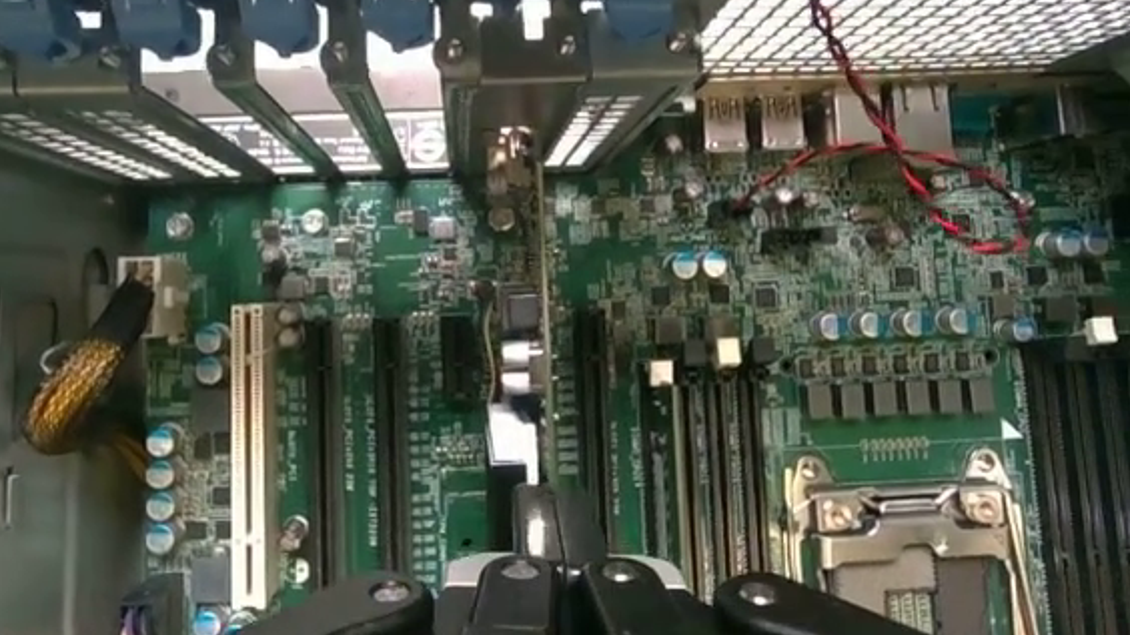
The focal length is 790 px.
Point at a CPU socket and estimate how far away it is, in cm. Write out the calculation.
Location: (904, 527)
Edge pixels: (819, 573), (1024, 563)
Span in the image = √((1024 - 819)² + (573 - 563)²) = 205 px
Actual span ≈ 6.5 cm
Distance = focal length · actual span / span in the image = 790 · 6.5 / 205 = 25.0 cm
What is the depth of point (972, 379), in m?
0.245
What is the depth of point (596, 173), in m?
0.253
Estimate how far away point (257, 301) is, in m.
0.245
